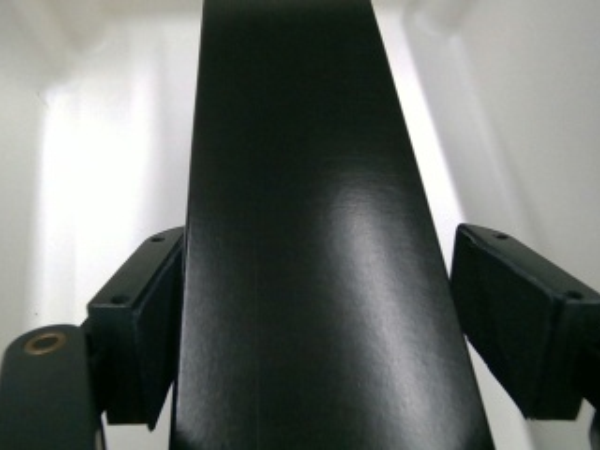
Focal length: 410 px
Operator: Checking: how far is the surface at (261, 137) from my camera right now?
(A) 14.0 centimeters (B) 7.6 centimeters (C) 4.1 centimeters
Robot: B
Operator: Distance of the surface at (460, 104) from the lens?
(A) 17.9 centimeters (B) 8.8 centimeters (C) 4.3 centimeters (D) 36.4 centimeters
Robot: A
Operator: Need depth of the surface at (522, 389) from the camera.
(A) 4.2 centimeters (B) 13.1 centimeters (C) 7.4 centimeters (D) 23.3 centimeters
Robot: C
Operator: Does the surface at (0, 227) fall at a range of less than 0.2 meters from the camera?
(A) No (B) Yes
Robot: B
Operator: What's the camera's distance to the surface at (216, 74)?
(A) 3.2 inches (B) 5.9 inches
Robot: A
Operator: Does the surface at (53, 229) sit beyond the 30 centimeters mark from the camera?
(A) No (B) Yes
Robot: A
